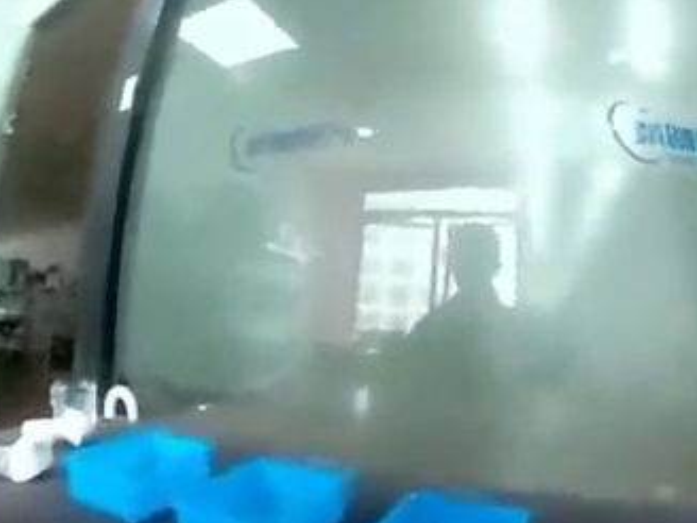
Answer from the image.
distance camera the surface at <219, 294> 79.2 centimeters.
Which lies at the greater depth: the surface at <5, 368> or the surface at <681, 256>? The surface at <5, 368>.
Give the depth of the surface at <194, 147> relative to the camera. 87.1 centimeters.
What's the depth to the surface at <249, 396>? 74.0 centimeters.
